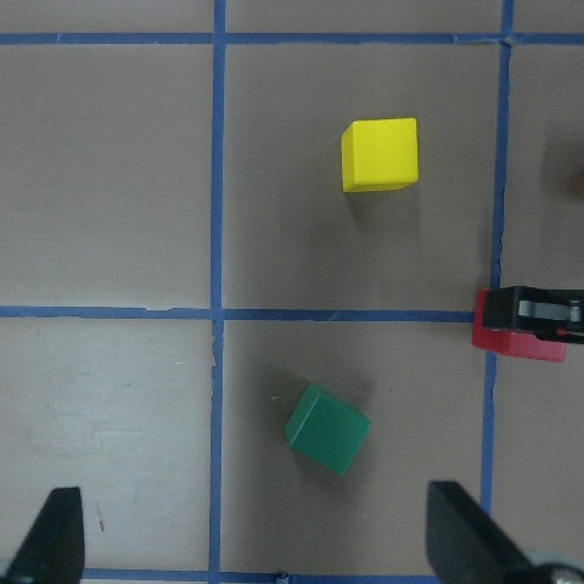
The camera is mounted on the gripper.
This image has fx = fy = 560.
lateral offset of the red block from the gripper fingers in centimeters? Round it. right: 22 cm
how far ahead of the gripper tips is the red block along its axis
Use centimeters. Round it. approximately 28 cm
